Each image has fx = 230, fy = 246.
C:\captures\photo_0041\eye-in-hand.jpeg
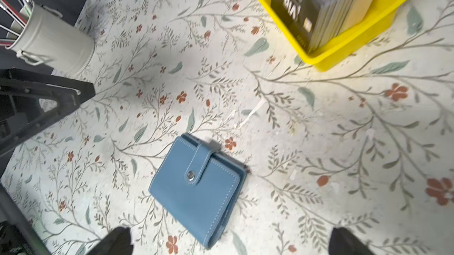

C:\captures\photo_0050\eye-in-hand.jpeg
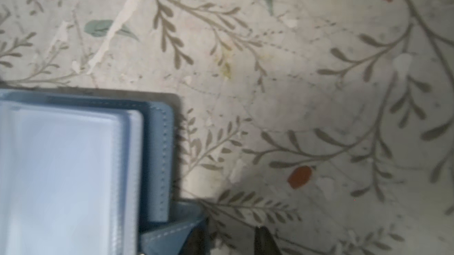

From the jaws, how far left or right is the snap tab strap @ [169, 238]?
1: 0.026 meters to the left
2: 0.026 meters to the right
1
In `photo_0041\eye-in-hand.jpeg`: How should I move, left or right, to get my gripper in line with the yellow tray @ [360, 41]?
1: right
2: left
1
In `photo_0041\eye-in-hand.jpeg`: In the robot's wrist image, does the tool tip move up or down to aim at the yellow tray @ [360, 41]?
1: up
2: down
1
